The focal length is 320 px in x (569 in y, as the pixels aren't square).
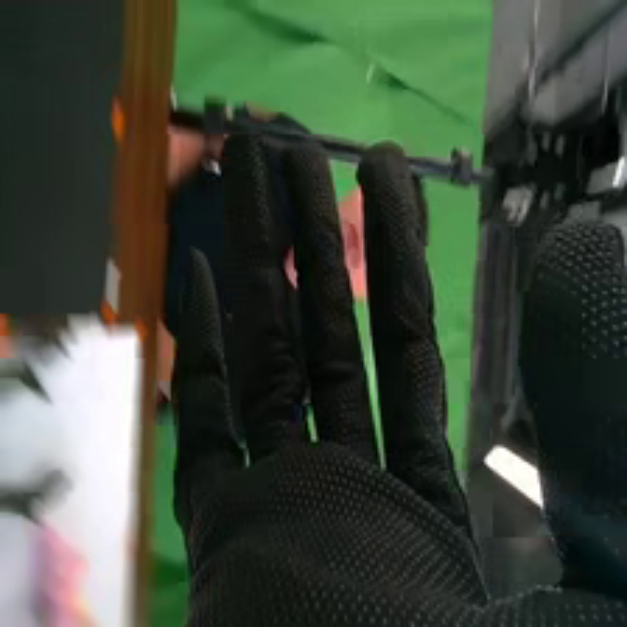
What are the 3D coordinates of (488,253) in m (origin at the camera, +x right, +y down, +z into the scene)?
(1.596, -0.303, 2.922)

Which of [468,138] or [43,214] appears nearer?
[43,214]

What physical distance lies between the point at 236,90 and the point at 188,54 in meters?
0.209

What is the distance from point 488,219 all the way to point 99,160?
323.5 cm

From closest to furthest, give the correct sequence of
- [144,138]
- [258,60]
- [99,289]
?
[99,289] < [144,138] < [258,60]

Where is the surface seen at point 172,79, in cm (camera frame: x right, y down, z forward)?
(-20.9, -18.9, 45.6)

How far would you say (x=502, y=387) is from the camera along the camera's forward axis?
2791 millimetres

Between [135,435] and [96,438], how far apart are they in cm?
7.5

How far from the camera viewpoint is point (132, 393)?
14.64 inches

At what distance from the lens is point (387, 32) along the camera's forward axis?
1407 millimetres

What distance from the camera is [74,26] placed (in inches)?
10.14

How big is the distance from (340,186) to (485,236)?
210.5 cm

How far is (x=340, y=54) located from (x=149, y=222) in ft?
3.813

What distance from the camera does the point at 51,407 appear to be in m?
0.253

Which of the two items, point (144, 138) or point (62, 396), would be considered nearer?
point (62, 396)

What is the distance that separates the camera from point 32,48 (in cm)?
22.0

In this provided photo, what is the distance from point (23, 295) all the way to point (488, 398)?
10.349 feet

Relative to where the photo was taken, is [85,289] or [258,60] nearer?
[85,289]

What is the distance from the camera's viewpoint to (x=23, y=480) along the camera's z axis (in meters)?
0.231

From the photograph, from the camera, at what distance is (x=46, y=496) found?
25.2 centimetres

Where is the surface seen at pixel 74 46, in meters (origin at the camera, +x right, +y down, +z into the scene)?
(-0.200, -0.123, 0.259)

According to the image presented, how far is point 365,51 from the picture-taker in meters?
1.392

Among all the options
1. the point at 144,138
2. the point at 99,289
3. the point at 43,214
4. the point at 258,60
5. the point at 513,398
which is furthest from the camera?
the point at 513,398
